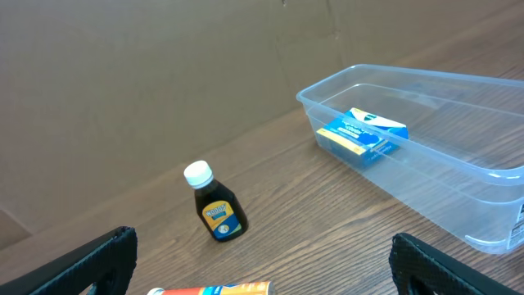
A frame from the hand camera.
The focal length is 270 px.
how much left or right till im lined up with the container at pixel (452, 172)
Answer in cm. Format: JSON Positive means right.
Answer:
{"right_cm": 14.9}
how much left or right till im lined up with the bottle at pixel (221, 213)
Answer in cm. Format: JSON Use signs: + is right.
Answer:
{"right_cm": -5.1}
What advance is still needed to bring the fingertips level with the container at pixel (452, 172)? Answer in cm. Format: JSON
Answer:
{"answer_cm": 10.7}
